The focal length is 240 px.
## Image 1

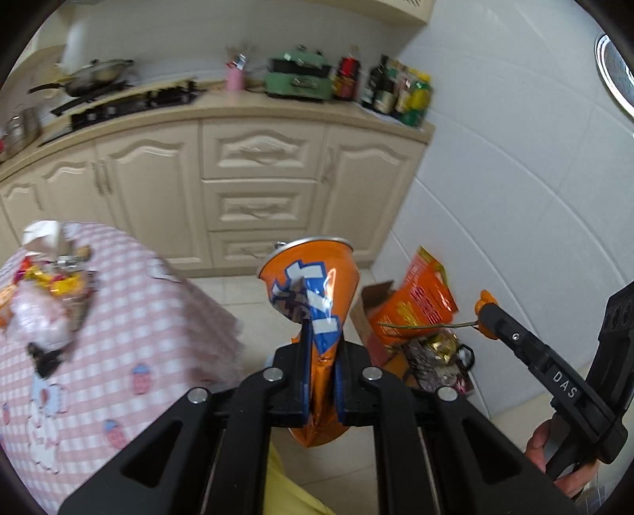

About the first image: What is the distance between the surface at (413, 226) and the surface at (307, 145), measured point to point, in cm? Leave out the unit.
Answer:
54.6
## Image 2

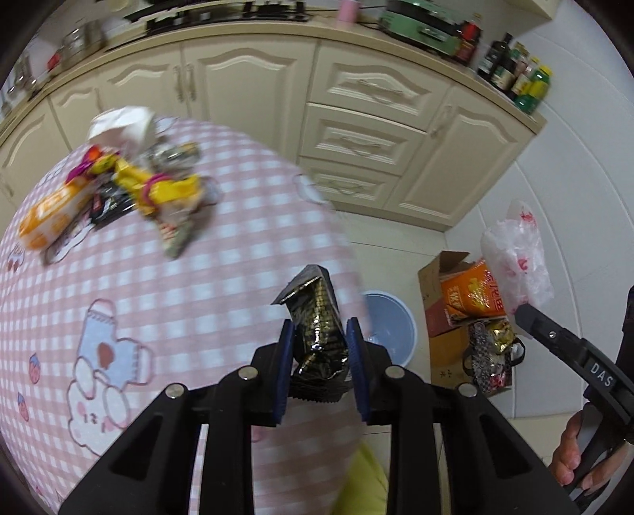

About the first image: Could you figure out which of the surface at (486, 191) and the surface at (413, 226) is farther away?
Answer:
surface at (413, 226)
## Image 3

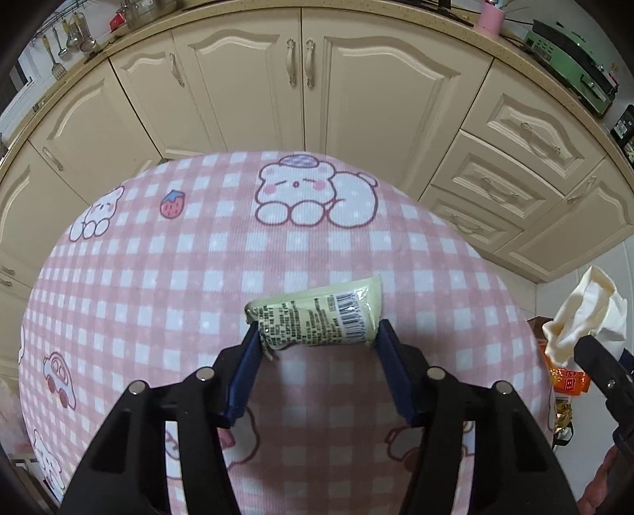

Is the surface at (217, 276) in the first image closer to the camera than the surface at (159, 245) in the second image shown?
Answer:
no
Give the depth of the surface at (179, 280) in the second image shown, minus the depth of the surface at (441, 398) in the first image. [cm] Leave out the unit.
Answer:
10.1
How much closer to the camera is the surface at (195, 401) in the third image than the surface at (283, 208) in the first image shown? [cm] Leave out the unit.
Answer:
84.4
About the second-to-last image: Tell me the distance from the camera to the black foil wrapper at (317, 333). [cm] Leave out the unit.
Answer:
10.8
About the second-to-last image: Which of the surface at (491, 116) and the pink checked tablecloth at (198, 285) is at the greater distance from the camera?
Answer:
surface at (491, 116)
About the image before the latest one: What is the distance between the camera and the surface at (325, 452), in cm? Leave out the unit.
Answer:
12.6
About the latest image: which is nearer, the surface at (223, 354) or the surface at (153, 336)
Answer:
surface at (223, 354)
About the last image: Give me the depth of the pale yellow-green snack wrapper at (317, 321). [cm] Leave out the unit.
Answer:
11.9
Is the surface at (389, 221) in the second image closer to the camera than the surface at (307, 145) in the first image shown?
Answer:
no
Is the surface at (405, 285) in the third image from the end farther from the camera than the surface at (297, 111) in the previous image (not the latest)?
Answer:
yes
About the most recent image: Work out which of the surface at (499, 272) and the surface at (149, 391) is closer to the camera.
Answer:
surface at (149, 391)
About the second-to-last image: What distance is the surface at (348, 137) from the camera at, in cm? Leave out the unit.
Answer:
73.9
